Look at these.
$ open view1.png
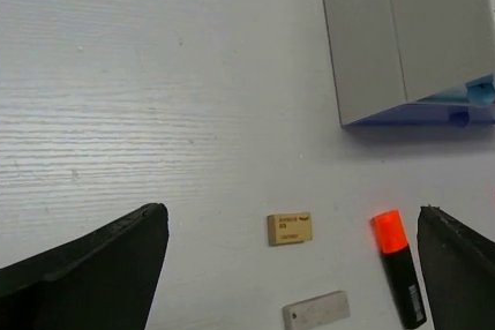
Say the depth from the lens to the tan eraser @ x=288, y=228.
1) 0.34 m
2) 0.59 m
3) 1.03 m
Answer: 1)
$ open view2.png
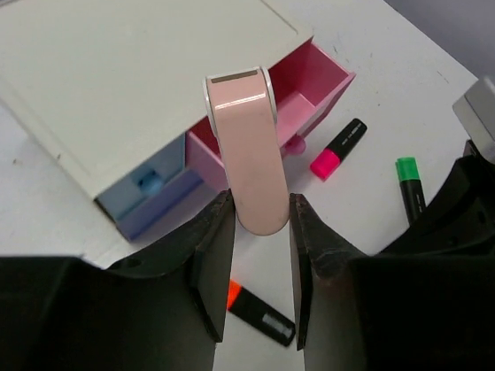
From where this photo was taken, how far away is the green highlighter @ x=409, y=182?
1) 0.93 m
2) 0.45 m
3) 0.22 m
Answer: 2)
